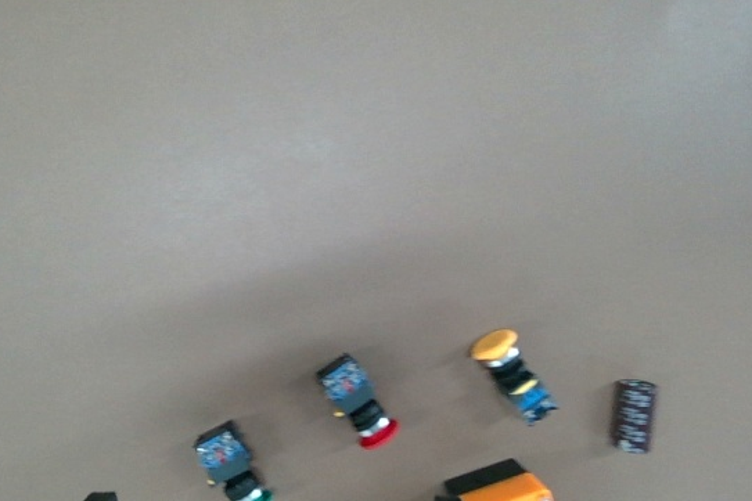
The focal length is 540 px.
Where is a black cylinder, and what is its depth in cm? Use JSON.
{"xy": [633, 414], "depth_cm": 47.6}
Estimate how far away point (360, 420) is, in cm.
45.3
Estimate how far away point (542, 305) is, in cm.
47.4
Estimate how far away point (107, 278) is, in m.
0.44
